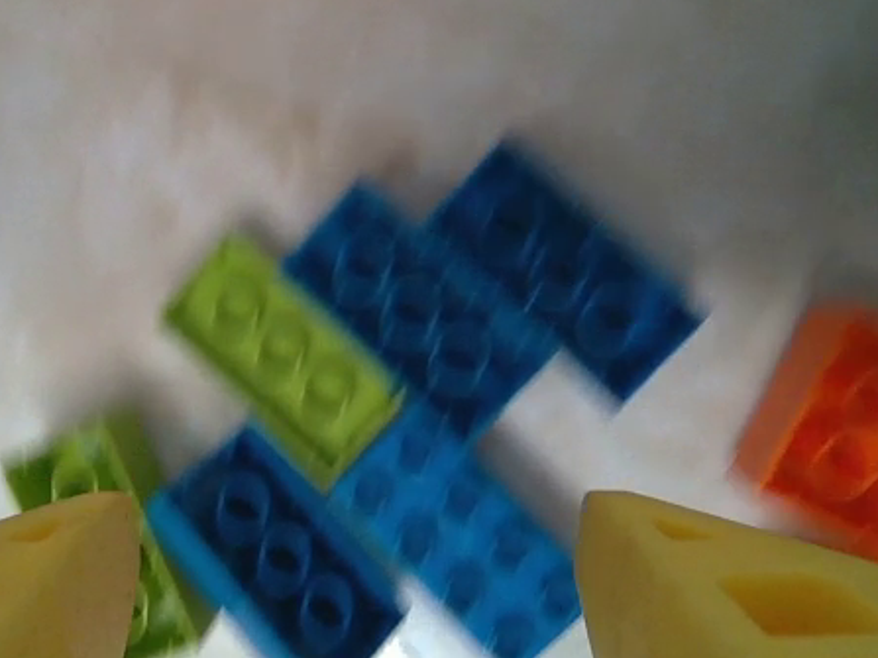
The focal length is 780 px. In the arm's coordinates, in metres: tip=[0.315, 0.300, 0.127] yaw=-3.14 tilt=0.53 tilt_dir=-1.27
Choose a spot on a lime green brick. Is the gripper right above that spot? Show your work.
Lime green brick: at (281, 358)
Where the gripper would land: (421, 405)
Gap right in the picture ≈ -0.037 m
Gap up in the picture ≈ 0.011 m
Picture right, in the arm's axes = (cos(yaw), sin(yaw)) = (cos(-3.14), sin(-3.14)) = (-1.000, -0.002)
Picture up, in the arm's axes = (-sin(yaw), cos(yaw)) = (0.002, -1.000)
Move = gap right × picture right + gap up × picture up = -0.037 × (-1.000, -0.002) + 0.011 × (0.002, -1.000) = (0.037, -0.011) m
New position = tip + move = (0.315, 0.300) + (0.037, -0.011) = (0.352, 0.289) m
Distance to move = √(0.037² + (-0.011)²) = 0.039 m
Lined up (within 0.02 m)? 0.039 ≥ 0.02, so no
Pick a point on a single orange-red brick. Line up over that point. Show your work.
Single orange-red brick: at (857, 427)
Where the gripper would land: (421, 405)
Gap right in the picture ≈ 0.099 m
Gap up in the picture ≈ -0.002 m
Picture right, in the arm's axes = (cos(yaw), sin(yaw)) = (cos(-3.14), sin(-3.14)) = (-1.000, -0.002)
Picture up, in the arm's axes = (-sin(yaw), cos(yaw)) = (0.002, -1.000)
Move = gap right × picture right + gap up × picture up = 0.099 × (-1.000, -0.002) + (-0.002) × (0.002, -1.000) = (-0.099, 0.002) m
New position = tip + move = (0.315, 0.300) + (-0.099, 0.002) = (0.216, 0.302) m
Distance to move = √((-0.099)² + 0.002²) = 0.099 m
Lined up before the move (within 0.02 m)? 0.099 ≥ 0.02, so no
